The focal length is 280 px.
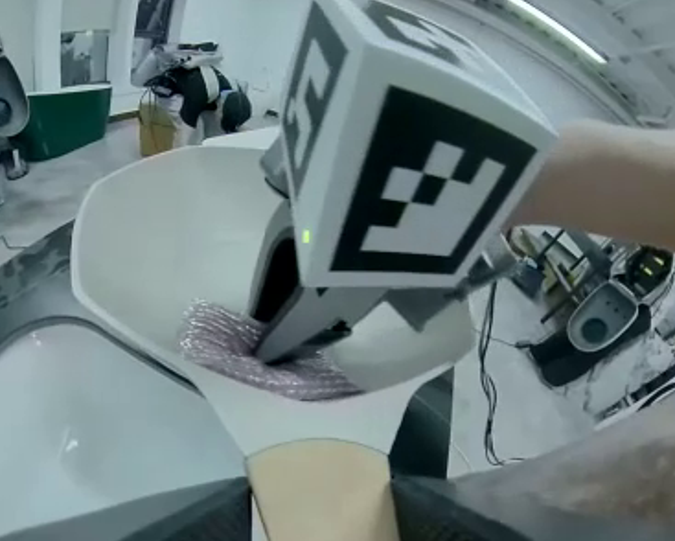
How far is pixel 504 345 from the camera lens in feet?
5.896

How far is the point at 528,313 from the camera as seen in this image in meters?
2.309

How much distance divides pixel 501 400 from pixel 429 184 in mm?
1779

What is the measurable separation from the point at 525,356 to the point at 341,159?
2.327 metres

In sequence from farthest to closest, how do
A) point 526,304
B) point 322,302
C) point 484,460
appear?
point 526,304 > point 484,460 > point 322,302

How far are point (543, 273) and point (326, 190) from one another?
3.326m

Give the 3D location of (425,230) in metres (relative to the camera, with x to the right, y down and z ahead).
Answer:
(0.029, -0.014, 0.092)

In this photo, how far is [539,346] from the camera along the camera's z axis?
1812 millimetres

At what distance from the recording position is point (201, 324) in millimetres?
172

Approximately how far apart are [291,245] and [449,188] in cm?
11.7

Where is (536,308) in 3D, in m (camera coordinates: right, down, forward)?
(1.988, 0.283, 2.461)

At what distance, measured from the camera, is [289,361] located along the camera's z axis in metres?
0.182

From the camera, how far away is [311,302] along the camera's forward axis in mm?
147

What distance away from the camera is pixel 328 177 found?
0.077 m

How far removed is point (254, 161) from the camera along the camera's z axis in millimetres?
311

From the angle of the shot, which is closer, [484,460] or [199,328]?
[199,328]

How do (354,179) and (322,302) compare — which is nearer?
(354,179)
